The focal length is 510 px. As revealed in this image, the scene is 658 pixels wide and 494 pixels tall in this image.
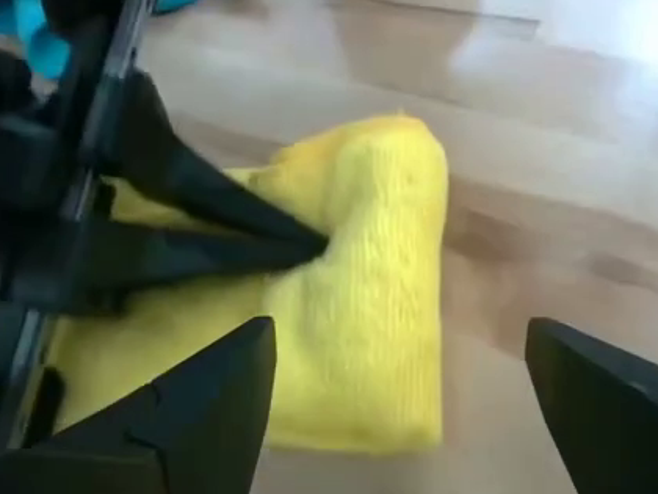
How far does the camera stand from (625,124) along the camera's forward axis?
178 millimetres

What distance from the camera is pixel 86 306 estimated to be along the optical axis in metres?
0.14

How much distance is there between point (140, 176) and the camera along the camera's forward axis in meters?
0.15

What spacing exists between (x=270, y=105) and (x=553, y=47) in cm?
12.7

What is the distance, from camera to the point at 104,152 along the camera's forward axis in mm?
146

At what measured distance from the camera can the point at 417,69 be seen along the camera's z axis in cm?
22.4

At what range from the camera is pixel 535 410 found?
5.58 inches

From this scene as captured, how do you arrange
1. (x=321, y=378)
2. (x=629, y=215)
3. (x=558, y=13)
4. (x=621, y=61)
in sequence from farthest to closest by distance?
(x=558, y=13) → (x=621, y=61) → (x=629, y=215) → (x=321, y=378)

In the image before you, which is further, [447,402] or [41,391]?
[41,391]

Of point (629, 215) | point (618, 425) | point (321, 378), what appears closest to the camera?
point (618, 425)

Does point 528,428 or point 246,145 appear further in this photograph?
point 246,145

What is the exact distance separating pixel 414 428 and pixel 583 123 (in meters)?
0.13

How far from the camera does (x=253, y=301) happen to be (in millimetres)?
172

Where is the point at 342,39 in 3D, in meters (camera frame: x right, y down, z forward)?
(0.007, -0.101, 0.250)

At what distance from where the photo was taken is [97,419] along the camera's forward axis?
0.07 m

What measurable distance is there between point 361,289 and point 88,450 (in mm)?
90

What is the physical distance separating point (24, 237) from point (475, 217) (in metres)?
0.14

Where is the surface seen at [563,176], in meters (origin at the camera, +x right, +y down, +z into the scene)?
(0.084, -0.025, 0.176)

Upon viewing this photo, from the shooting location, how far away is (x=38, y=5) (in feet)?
0.96

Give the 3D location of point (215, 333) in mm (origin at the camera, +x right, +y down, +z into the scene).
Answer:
(-37, 29, 173)

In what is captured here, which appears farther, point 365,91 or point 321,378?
point 365,91

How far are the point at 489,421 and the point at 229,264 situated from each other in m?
0.09

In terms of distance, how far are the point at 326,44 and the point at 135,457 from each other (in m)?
0.23
